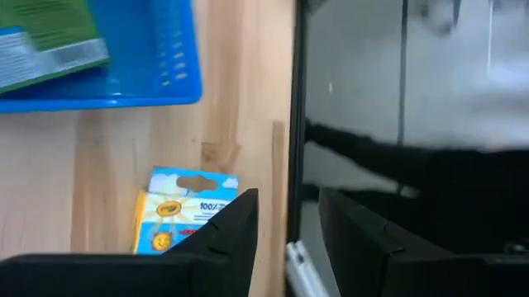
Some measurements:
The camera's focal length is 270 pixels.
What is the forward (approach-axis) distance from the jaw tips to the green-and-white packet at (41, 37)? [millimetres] Close to 60 millimetres.
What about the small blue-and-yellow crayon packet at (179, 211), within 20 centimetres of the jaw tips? Yes
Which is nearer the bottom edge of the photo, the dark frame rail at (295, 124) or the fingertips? The fingertips are nearer the bottom of the photo than the dark frame rail at (295, 124).
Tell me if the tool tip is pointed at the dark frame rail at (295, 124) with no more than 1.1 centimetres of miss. No
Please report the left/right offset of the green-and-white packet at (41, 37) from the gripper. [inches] 5.2 inches to the left or so.
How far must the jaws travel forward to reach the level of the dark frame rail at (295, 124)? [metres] 0.182 metres or so.
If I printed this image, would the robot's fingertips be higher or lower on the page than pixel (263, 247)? In the image, the robot's fingertips appear higher than pixel (263, 247).
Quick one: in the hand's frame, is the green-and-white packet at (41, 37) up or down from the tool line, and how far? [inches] The up/down move of the end effector in its own frame that lines it up with the green-and-white packet at (41, 37) is 2.5 inches up.
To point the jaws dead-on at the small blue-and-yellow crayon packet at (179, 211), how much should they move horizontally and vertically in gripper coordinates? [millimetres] Move 72 millimetres to the left and 50 millimetres down.
